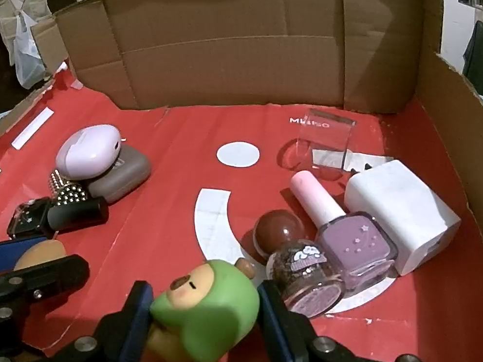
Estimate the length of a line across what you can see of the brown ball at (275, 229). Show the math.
True size ≈ 2.5 cm
Endpoints: (253, 243), (297, 217)
Size in the image = √((297 − 253)² + (243 − 217)²) = 51 px
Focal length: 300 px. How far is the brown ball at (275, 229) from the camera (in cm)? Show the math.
Distance from the camera = focal length × true size ÷ size in the image = 300 × 2.5 ÷ 51 = 14.7 cm
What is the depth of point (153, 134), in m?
0.261
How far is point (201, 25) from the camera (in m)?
0.222
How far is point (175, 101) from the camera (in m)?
0.288
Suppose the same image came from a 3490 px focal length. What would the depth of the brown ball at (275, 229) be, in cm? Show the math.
Distance from the camera = focal length × true size ÷ size in the image = 3490 × 2.5 ÷ 51 = 171.1 cm
